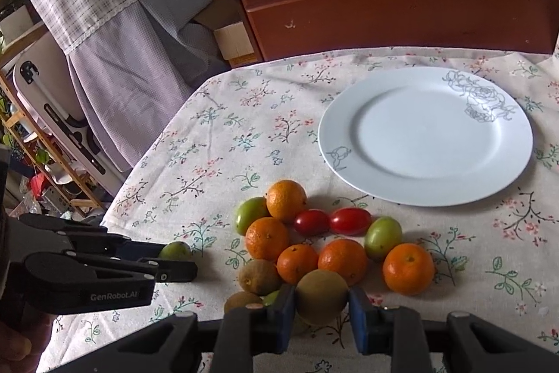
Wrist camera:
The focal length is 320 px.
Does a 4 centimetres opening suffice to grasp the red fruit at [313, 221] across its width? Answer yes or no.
yes
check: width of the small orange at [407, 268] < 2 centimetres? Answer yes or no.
no
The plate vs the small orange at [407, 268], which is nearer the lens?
the small orange
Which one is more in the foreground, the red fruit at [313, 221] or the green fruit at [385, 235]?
the green fruit
